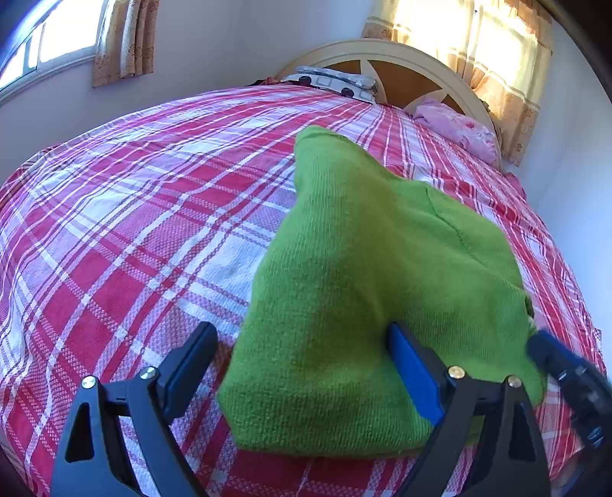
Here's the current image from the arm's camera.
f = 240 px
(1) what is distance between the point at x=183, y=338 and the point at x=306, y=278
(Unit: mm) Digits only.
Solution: 72
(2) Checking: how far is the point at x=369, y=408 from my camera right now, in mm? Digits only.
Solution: 75
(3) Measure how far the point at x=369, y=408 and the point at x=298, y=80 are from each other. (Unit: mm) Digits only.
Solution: 1703
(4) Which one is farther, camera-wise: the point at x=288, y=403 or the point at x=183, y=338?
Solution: point at x=183, y=338
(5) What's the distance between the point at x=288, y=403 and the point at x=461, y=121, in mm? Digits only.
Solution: 1705
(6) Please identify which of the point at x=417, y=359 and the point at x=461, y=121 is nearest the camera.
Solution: point at x=417, y=359
